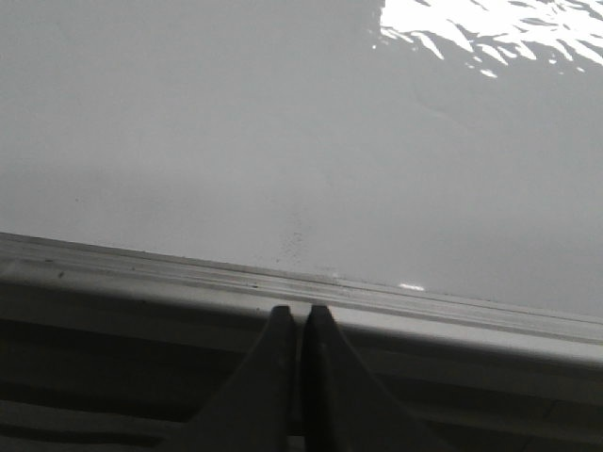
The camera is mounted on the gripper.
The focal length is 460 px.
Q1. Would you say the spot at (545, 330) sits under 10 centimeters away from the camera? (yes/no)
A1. No

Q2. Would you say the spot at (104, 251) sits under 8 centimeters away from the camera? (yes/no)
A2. No

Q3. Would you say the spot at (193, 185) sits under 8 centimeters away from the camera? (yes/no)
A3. No

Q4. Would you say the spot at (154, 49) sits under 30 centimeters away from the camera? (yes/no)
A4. Yes

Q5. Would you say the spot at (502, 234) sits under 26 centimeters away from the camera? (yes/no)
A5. Yes

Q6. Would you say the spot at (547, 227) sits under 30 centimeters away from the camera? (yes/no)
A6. Yes

